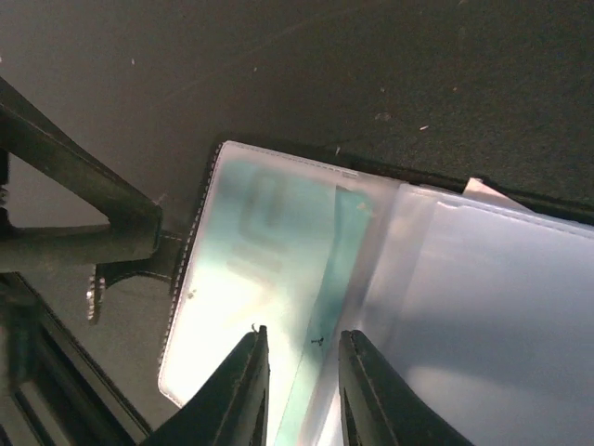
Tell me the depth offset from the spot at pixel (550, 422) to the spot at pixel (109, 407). 8.4 centimeters
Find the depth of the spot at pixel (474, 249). 8.6 centimeters
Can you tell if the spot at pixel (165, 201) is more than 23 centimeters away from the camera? No
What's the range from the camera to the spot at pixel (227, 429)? 5.4 centimeters
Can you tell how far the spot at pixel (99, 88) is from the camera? 18.6 centimeters
